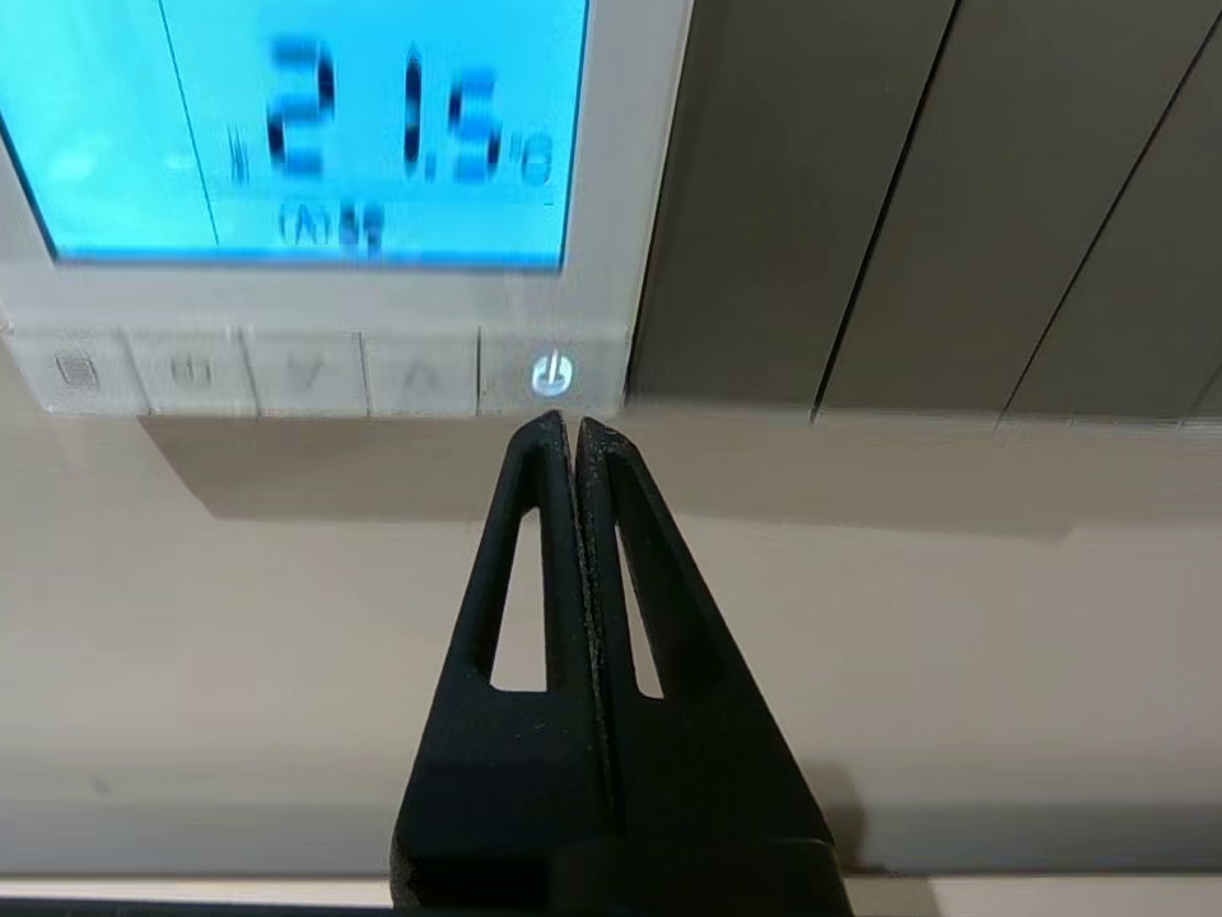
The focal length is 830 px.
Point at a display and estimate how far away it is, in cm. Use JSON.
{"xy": [307, 131], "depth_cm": 9.4}
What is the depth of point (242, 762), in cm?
25.1
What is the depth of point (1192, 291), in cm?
11.1
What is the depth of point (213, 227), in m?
0.102
